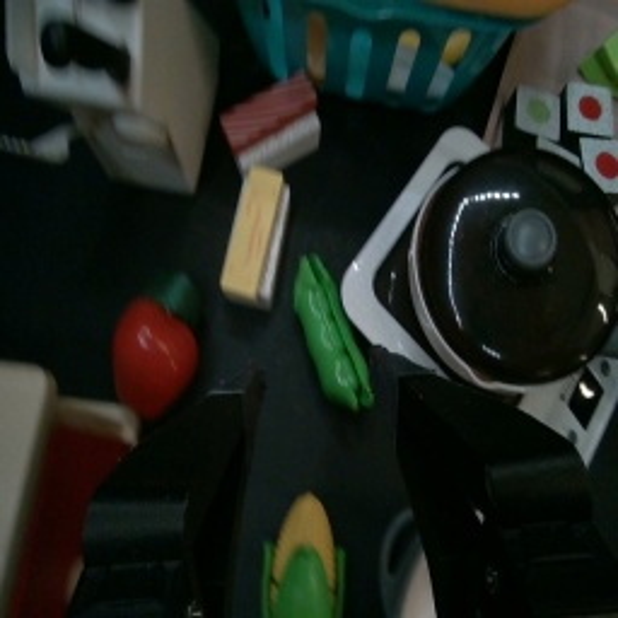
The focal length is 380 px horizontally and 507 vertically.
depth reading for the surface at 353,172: 329 mm
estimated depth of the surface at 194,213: 320 mm
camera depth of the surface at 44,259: 312 mm
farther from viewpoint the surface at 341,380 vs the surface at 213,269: the surface at 213,269
